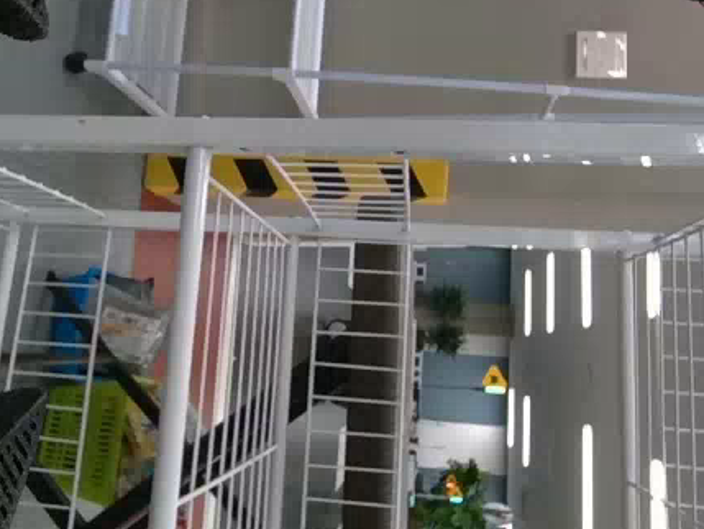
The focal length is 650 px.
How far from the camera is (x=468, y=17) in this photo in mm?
1633

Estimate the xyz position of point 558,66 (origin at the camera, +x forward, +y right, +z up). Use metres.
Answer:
(1.583, 0.508, 0.488)

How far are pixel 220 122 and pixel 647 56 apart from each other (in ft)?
5.029

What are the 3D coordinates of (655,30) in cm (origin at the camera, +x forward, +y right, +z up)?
(156.5, 73.7, 57.0)

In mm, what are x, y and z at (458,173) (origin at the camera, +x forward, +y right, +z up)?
(1597, 261, 226)

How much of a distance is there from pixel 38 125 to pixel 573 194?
1.422 metres

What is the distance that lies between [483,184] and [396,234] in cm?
108.8

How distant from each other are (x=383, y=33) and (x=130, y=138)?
1464mm

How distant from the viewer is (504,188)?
5.198ft

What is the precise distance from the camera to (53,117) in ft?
1.047

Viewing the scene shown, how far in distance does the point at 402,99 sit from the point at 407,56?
13.1cm

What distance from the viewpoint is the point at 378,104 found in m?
1.607

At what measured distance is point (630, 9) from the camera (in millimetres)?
1580

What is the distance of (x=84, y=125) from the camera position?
0.317 metres

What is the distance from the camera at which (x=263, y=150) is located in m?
0.312

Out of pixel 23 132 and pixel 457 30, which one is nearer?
pixel 23 132

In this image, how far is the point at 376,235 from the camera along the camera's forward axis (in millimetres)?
557

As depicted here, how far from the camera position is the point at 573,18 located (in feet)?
5.237

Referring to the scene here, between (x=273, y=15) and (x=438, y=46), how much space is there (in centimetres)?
46.1
